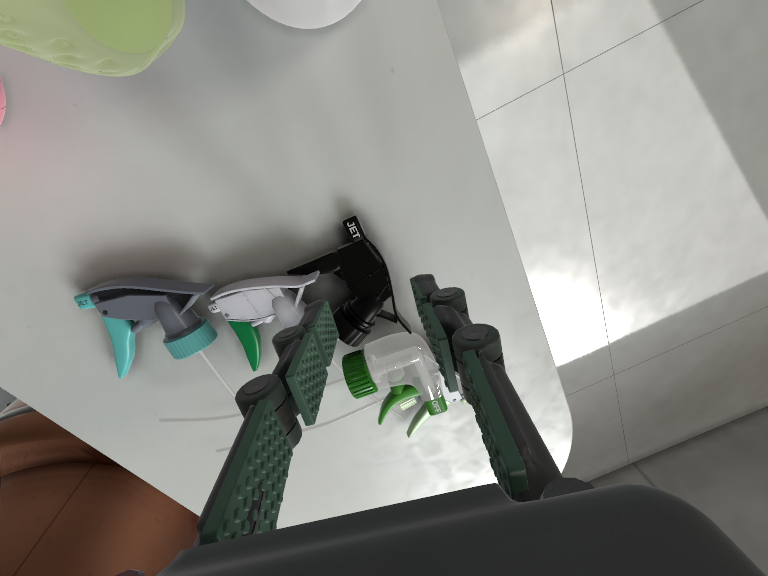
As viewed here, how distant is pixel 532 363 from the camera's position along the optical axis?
1.040 ft

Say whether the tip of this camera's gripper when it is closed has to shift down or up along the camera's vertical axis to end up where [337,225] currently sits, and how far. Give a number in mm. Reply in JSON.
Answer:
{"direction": "up", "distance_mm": 63}

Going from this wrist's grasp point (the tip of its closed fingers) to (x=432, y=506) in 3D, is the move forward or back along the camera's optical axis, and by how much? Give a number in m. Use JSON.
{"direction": "back", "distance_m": 0.122}

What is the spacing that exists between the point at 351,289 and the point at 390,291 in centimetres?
2.8

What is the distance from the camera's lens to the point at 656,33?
22.25 inches

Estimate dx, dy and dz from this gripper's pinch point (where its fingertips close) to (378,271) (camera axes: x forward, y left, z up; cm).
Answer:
(6.2, -0.2, 3.0)

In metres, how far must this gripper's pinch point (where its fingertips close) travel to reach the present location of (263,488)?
0.093

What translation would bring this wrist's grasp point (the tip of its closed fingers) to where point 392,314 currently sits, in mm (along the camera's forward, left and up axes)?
(83, -12, -2)

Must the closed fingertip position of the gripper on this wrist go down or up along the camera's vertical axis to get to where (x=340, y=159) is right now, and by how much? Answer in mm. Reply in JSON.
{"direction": "up", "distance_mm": 103}

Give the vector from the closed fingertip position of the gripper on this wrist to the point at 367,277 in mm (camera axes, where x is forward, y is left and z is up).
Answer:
(64, 6, 26)

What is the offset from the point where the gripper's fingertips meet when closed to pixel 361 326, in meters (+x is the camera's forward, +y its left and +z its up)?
(0.069, 0.011, -0.010)

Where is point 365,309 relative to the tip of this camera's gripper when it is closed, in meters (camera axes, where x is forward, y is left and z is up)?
(0.067, 0.008, 0.003)

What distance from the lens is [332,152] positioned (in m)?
0.211

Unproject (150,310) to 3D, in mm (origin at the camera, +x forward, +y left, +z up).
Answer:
(220, 158, -15)

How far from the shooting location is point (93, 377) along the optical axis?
0.258 m

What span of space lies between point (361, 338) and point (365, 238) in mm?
74

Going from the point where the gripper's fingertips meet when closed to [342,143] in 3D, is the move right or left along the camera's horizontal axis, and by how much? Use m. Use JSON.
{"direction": "left", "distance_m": 0.021}

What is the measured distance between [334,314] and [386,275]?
49 millimetres

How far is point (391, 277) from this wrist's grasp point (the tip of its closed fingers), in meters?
0.091

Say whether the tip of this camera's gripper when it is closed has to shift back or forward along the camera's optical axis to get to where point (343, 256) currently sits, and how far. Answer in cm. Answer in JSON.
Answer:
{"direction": "forward", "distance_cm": 5.9}
